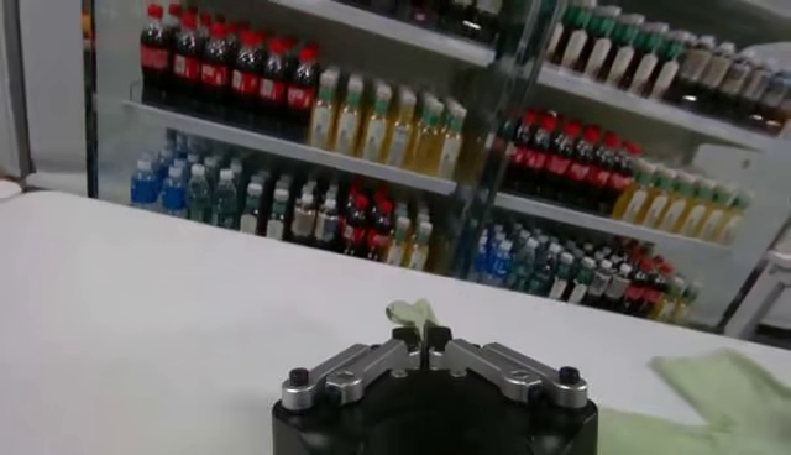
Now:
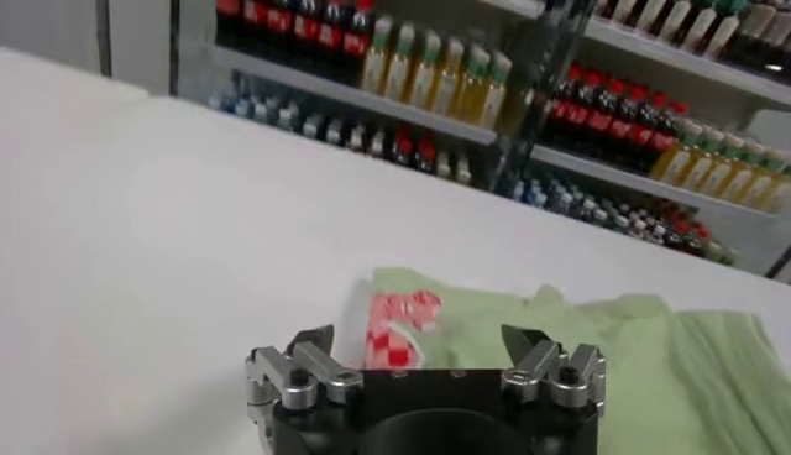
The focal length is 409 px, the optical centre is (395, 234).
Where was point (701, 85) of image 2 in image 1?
[646, 124]
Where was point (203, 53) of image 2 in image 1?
[128, 112]
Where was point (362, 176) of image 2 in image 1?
[309, 278]
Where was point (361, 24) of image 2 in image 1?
[305, 76]
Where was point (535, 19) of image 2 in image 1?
[485, 66]
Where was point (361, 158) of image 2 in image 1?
[307, 251]
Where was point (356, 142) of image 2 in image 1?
[307, 200]
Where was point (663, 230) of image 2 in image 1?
[628, 269]
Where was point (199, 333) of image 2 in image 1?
out of view
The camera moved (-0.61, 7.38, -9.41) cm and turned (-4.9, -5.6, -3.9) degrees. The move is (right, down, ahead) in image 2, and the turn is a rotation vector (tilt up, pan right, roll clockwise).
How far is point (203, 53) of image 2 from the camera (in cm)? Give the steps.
Same point in image 1: (128, 112)
Lens distortion: small
Without the rotation = (128, 112) rotated by (4.9, 5.6, 3.9) degrees = (184, 65)
Disparity in x = 184 − 203 = -19 px
Pixels from centre = 184 − 395 = -211 px
Depth = (focal length × move right − pixels from centre × move ahead) ÷ disparity = (409 × (-0.61) − (-211) × (-9.41)) ÷ (-19) = (-249.49 − 1985.51) ÷ (-19) = -2235 ÷ (-19) = 117.6 cm
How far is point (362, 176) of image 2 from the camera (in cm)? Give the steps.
Same point in image 1: (309, 278)
Lens distortion: small
Without the rotation = (309, 278) rotated by (4.9, 5.6, 3.9) degrees = (349, 238)
Disparity in y = 238 − 176 = 62 px
Pixels from centre = 238 − 234 = 4 px
Depth = (focal length × move down − pixels from centre × move ahead) ÷ disparity = (409 × 7.38 − 4 × (-9.41)) ÷ 62 = (3018.42 − (-37.64)) ÷ 62 = 3056.06 ÷ 62 = 49.3 cm
